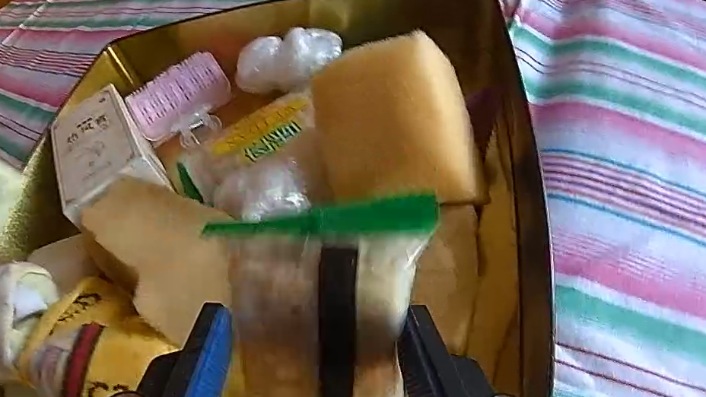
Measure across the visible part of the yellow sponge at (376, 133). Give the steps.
Physical size ≈ 6.0 cm
Edge pixels: (320, 147), (467, 112)
Size in the image = √((467 - 320)² + (147 - 112)²) = 151 px
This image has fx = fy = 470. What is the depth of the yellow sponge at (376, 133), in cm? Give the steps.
Depth = focal length × physical size / size in the image = 470 × 6.0 / 151 = 18.7 cm
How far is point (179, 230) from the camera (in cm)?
18.3
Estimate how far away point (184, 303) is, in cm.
16.9
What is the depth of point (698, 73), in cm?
22.1
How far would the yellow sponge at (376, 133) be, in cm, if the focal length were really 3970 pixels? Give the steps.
Depth = focal length × physical size / size in the image = 3970 × 6.0 / 151 = 157.7 cm
